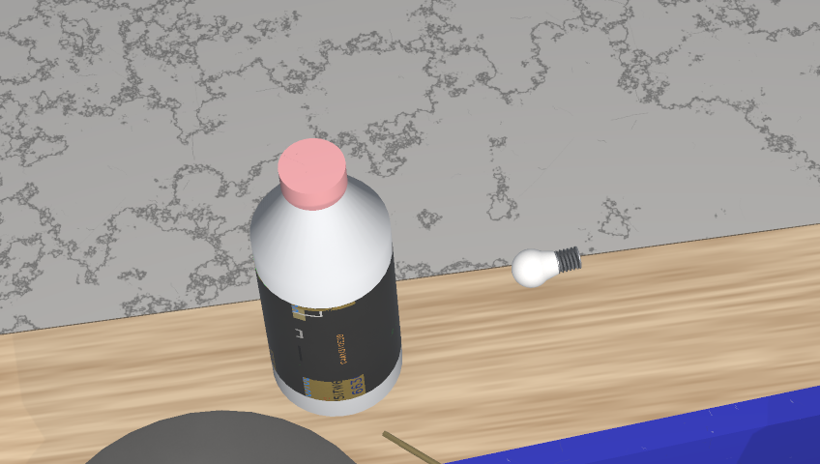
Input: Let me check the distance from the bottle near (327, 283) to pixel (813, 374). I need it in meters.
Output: Close to 0.26 m.
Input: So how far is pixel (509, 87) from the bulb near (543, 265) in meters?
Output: Straight line: 0.93 m.
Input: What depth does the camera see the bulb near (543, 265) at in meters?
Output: It's 1.29 m away.
